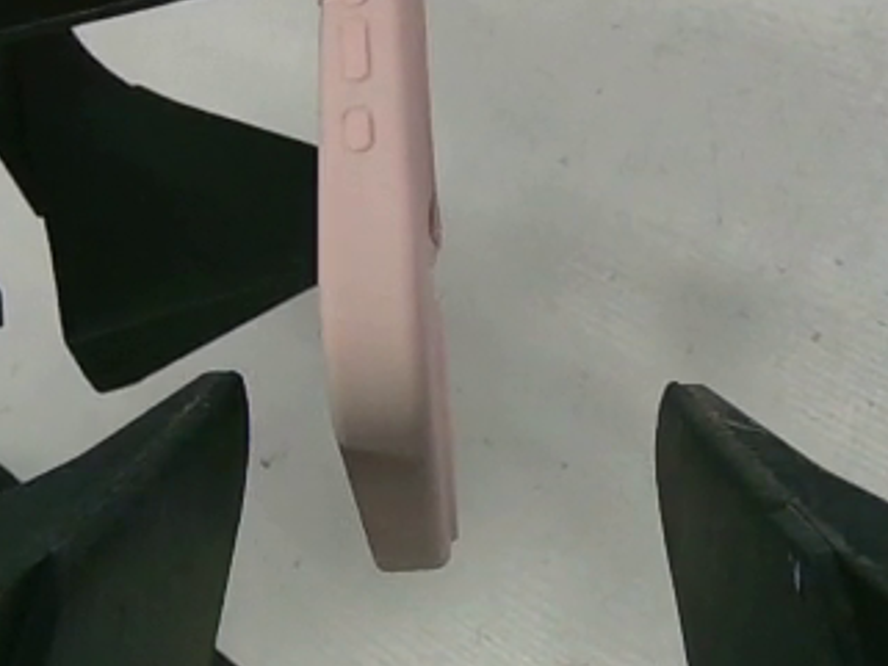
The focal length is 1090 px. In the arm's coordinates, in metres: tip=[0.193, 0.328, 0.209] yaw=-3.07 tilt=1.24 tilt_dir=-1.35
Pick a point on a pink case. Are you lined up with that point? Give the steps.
Pink case: pixel (374, 192)
Going straight down, the gripper lands at: (451, 406)
Offset right in the image ≈ 0.001 m
Offset up in the image ≈ 0.021 m
Image right, in the arm's axes = (cos(yaw), sin(yaw)) = (cos(-3.07), sin(-3.07)) = (-0.997, -0.072)
Image up, in the arm's axes = (-sin(yaw), cos(yaw)) = (0.072, -0.997)
Move = offset right × image right + offset up × image up = 0.001 × (-0.997, -0.072) + 0.021 × (0.072, -0.997) = (0.001, -0.021) m
Target = tip + move = (0.193, 0.328) + (0.001, -0.021) = (0.194, 0.307) m
Distance to move = √(0.001² + (-0.021)²) = 0.021 m
Lined up (within 0.02 m)? 0.021 ≥ 0.02, so no
